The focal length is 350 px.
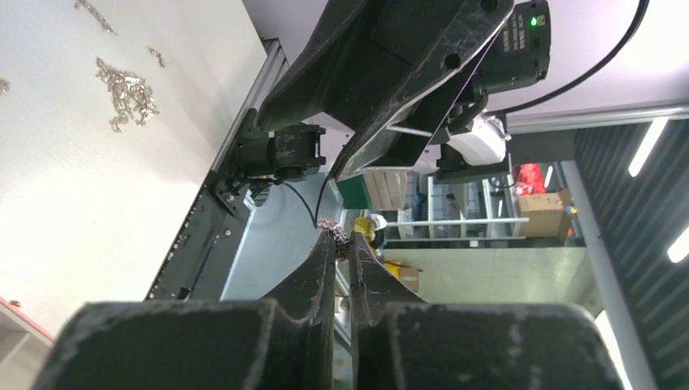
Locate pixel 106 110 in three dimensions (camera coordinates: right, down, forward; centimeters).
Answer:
(-25.4, -9.1, 36.7)

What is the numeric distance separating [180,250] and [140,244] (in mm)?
62

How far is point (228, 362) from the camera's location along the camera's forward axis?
0.03 m

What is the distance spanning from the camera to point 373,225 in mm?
4077

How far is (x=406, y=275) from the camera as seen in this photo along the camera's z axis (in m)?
4.60

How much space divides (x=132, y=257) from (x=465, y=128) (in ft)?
1.27

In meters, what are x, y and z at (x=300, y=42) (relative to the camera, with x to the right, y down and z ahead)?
(-0.100, -0.334, 0.755)

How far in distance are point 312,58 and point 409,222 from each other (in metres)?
4.22

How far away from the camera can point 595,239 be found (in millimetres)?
3877

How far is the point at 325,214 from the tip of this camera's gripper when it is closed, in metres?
0.84

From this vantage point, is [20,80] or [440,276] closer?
[20,80]

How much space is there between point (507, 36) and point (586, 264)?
183.57 inches

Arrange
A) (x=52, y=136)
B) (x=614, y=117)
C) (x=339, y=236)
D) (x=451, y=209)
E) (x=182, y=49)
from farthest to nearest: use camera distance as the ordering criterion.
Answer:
(x=451, y=209) > (x=614, y=117) > (x=182, y=49) > (x=52, y=136) > (x=339, y=236)

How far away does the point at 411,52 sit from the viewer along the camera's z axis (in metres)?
0.19

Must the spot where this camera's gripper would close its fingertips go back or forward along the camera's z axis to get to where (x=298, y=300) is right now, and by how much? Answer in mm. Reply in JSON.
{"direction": "back", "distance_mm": 73}

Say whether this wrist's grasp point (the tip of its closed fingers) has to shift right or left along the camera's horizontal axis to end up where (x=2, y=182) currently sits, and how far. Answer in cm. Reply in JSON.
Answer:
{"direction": "left", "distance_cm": 27.5}

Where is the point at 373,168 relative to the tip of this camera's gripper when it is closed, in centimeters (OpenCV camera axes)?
(1.5, -3.2, 2.9)

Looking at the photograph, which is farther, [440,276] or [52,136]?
[440,276]

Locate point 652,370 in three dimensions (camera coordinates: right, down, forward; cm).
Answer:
(282.0, 159.9, 319.1)

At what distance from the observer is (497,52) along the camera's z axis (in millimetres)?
249

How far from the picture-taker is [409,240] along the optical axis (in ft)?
14.46

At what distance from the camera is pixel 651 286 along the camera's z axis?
318.6 cm

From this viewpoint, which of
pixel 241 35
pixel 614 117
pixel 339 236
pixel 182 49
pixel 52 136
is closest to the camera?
pixel 339 236

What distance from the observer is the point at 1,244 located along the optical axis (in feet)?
0.91

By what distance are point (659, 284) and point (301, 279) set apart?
4191 mm

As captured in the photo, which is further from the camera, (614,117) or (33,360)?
(614,117)

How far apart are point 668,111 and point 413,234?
12.167ft
